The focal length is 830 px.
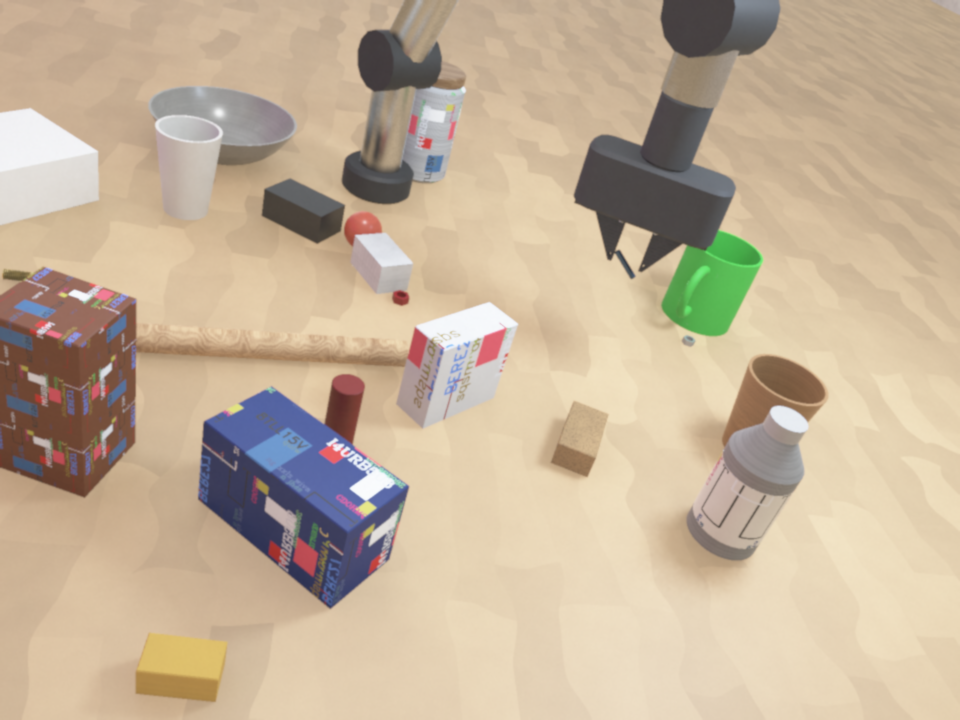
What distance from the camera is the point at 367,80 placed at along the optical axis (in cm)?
97.4

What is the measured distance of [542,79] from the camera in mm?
1647

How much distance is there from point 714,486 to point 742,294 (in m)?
0.353

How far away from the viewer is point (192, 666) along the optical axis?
475mm

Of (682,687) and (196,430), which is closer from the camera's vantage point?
(682,687)

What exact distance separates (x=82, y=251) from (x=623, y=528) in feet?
1.881

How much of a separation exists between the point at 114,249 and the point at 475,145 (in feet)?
2.027

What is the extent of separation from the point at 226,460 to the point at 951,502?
69.9 cm

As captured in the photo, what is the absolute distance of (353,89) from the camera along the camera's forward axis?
1.345 m

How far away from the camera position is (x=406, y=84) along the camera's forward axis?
0.970 m

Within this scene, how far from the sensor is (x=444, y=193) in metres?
1.116

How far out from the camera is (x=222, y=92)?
1.092 m

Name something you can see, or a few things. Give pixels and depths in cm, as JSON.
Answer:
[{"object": "bottle", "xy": [749, 486], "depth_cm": 64.5}, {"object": "cup", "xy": [187, 164], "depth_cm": 85.8}]

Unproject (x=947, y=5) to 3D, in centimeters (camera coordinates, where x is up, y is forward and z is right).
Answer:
(196.4, 462.0, 258.9)

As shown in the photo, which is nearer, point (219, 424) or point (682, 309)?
point (219, 424)

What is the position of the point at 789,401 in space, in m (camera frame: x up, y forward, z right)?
(-0.037, 0.738, 0.274)

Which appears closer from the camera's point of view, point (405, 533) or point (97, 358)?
point (97, 358)

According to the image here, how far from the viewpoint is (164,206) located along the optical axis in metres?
0.901
